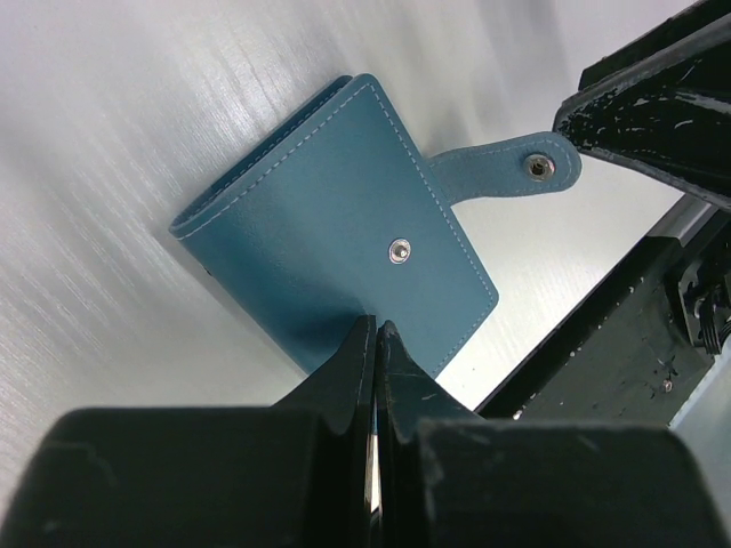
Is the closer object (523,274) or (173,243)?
(173,243)

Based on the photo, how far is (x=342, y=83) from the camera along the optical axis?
143 mm

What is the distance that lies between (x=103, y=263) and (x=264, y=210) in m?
0.047

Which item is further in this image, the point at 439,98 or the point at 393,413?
the point at 439,98

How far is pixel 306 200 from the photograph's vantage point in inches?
5.22

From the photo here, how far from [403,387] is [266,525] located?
0.061 meters

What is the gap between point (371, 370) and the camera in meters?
0.101

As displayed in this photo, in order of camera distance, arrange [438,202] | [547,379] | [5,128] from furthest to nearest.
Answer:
[547,379], [438,202], [5,128]

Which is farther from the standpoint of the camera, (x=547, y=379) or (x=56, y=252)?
(x=547, y=379)

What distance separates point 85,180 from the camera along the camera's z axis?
0.117m

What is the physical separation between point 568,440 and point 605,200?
0.228 metres

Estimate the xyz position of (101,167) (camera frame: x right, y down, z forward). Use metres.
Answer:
(-0.072, -0.029, 0.118)

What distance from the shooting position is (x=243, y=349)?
0.487 feet

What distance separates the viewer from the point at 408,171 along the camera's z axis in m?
0.148

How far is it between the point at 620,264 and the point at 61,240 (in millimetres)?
262

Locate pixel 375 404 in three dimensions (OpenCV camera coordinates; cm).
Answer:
(0.1, 2.5, 8.5)

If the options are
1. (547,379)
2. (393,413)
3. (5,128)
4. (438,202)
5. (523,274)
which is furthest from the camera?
(547,379)

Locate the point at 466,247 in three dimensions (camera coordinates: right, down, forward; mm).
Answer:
(35, -10, 166)

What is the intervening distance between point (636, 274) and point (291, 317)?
0.695 ft

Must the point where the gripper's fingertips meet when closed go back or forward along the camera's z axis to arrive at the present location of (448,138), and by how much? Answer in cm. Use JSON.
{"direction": "forward", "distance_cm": 2.3}

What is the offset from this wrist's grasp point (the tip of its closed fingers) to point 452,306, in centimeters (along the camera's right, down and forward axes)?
(3.0, -0.7, 2.0)

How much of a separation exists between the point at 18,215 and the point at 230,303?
2.33 inches

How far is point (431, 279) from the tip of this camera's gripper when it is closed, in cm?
3.0

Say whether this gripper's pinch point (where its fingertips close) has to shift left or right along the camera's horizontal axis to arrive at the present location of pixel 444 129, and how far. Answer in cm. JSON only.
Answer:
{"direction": "right", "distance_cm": 2.7}

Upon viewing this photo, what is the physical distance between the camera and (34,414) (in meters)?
0.122

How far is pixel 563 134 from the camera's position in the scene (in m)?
0.146

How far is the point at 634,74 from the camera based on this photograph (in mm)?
127
